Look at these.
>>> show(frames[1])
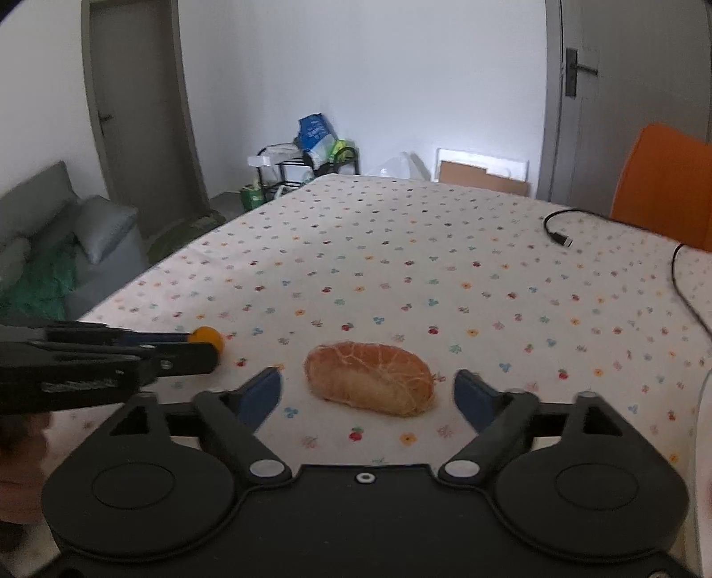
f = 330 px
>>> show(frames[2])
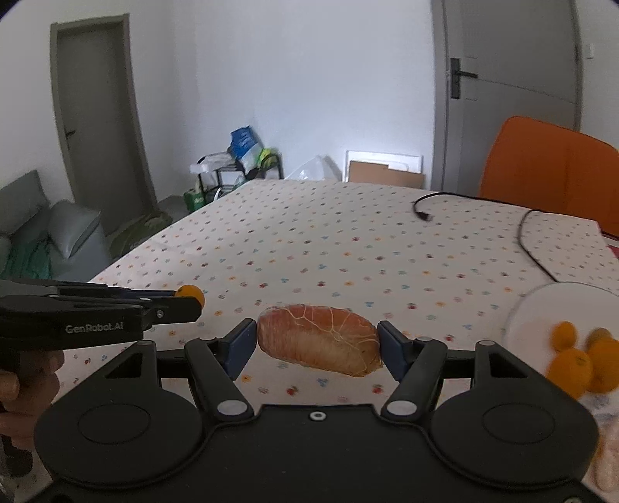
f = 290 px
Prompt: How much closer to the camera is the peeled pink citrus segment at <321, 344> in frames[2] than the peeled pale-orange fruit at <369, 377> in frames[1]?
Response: 0.036 m

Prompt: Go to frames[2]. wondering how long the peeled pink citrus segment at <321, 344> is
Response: 0.057 m

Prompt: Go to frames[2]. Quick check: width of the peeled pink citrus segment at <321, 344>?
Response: 0.029 m

